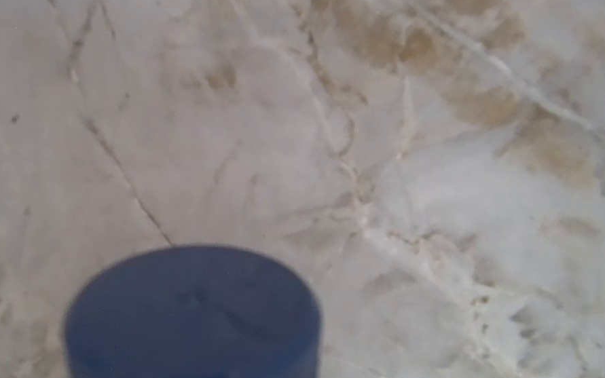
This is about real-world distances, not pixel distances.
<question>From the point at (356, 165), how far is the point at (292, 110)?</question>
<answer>1.6 cm.</answer>
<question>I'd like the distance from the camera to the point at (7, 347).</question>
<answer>7.8 cm.</answer>
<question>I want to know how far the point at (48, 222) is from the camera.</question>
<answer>8.2 cm.</answer>
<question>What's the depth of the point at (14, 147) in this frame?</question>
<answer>8.1 cm.</answer>
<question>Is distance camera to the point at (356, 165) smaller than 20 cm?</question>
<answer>Yes.</answer>
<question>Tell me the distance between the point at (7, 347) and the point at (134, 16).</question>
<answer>6.5 cm.</answer>
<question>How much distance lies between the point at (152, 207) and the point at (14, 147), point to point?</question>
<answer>2.8 cm.</answer>
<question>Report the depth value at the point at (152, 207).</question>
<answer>8.6 cm.</answer>
